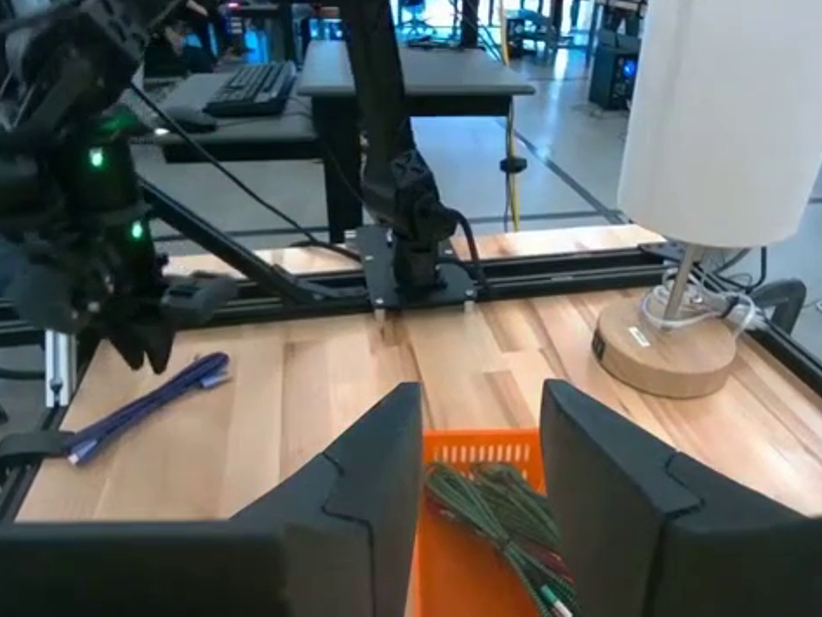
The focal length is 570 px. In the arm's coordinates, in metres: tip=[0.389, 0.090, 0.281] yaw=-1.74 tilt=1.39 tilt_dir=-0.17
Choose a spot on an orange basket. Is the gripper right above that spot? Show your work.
Orange basket: at (464, 579)
Where the gripper would land: below the image
Offset right in the image ≈ 0.014 m
Offset up in the image ≈ 0.149 m
Image right, in the arm's axes = (cos(yaw), sin(yaw)) = (cos(-1.74), sin(-1.74)) = (-0.168, -0.986)
Image up, in the arm's axes = (-sin(yaw), cos(yaw)) = (0.986, -0.168)
Move = offset right × image right + offset up × image up = 0.014 × (-0.168, -0.986) + 0.149 × (0.986, -0.168) = (0.145, -0.039) m
Target = tip + move = (0.389, 0.090) + (0.145, -0.039) = (0.534, 0.051) m
Distance to move = √(0.145² + (-0.039)²) = 0.150 m
Lined up (within 0.02 m)? 0.150 ≥ 0.02, so no
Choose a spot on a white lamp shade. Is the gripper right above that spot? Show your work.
White lamp shade: at (751, 53)
Where the gripper would land: below the image
Offset right in the image ≈ 0.211 m
Offset up in the image ≈ 0.343 m
Image right, in the arm's axes = (cos(yaw), sin(yaw)) = (cos(-1.74), sin(-1.74)) = (-0.168, -0.986)
Image up, in the arm's axes = (-sin(yaw), cos(yaw)) = (0.986, -0.168)
Move = offset right × image right + offset up × image up = 0.211 × (-0.168, -0.986) + 0.343 × (0.986, -0.168) = (0.303, -0.266) m
Target = tip + move = (0.389, 0.090) + (0.303, -0.266) = (0.692, -0.176) m
Distance to move = √(0.303² + (-0.266)²) = 0.403 m
Lined up (within 0.02 m)? 0.403 ≥ 0.02, so no
